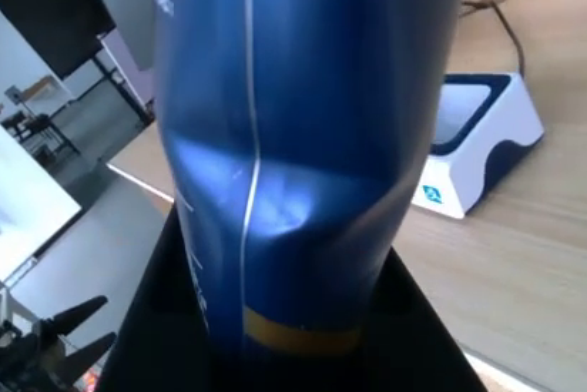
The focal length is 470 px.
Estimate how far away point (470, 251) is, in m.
0.365
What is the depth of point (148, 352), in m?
0.074
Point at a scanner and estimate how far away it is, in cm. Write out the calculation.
Position in the image: (475, 141)
Edge pixels: (465, 216), (502, 73)
Size in pixels = sqrt((502 - 465)^2 + (216 - 73)^2) = 148 px
Real size ≈ 12.2 cm
Depth = focal length * real size / size in pixels = 470 * 12.2 / 148 = 38.7 cm
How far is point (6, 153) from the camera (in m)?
3.554
